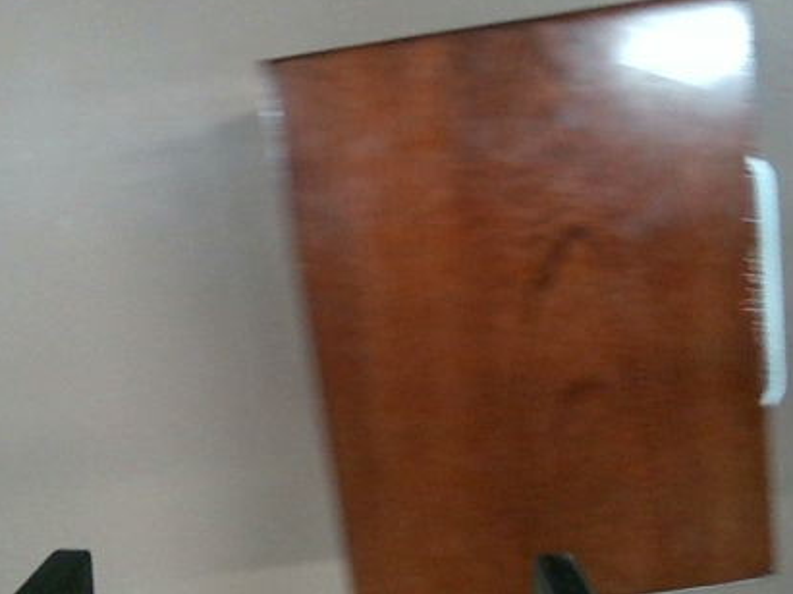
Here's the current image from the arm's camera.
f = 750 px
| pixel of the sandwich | Not in the image. |
